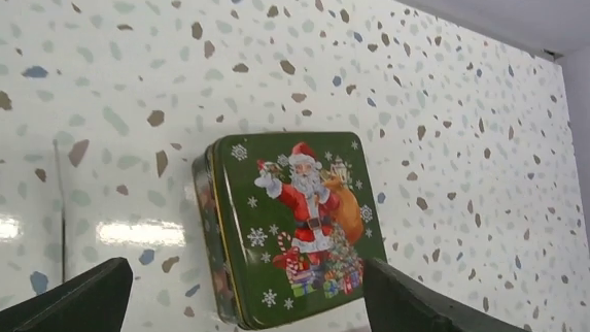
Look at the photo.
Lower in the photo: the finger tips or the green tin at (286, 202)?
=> the finger tips
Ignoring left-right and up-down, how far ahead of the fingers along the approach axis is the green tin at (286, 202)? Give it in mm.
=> 160mm
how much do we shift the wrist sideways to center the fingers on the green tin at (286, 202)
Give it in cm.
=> right: 2.7cm
